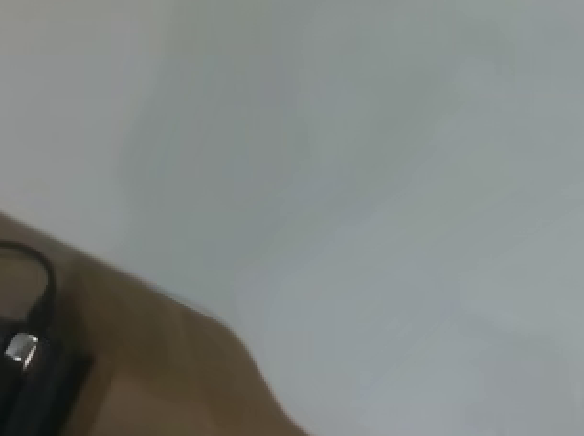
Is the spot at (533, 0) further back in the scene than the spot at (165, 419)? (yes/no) no
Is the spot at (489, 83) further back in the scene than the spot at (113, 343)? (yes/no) no
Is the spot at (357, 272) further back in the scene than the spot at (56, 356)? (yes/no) no
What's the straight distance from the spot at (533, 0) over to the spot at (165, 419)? 99.0 centimetres
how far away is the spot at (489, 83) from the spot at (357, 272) 9.9 centimetres
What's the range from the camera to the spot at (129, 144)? 50.7 centimetres
